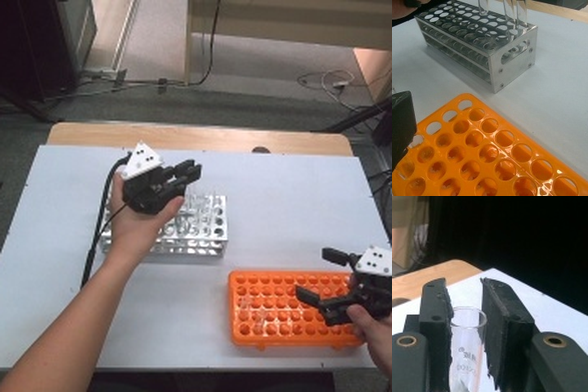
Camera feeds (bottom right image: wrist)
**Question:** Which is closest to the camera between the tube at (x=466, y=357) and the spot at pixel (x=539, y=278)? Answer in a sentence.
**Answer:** It looks like the tube at (x=466, y=357) is nearer.

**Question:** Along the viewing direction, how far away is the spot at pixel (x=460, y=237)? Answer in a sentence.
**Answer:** It's about 1.46 metres away.

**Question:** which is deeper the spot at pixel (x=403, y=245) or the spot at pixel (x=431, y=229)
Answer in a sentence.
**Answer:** The spot at pixel (x=403, y=245) sits farther back.

